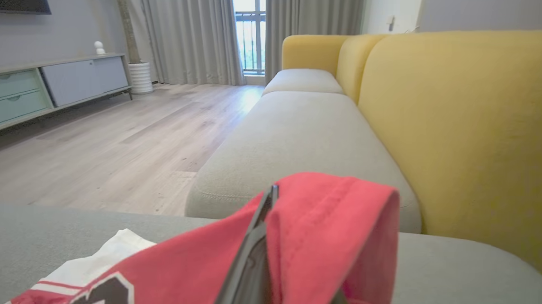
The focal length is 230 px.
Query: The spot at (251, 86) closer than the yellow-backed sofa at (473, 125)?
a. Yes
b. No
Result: b
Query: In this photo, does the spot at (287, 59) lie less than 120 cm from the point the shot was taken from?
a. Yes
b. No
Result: b
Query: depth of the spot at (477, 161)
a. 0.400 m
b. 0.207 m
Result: a
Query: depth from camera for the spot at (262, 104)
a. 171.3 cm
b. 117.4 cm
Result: b
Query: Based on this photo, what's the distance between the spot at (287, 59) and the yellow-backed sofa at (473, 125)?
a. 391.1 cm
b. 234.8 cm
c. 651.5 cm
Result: b
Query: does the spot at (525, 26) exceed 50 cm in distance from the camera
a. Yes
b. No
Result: a
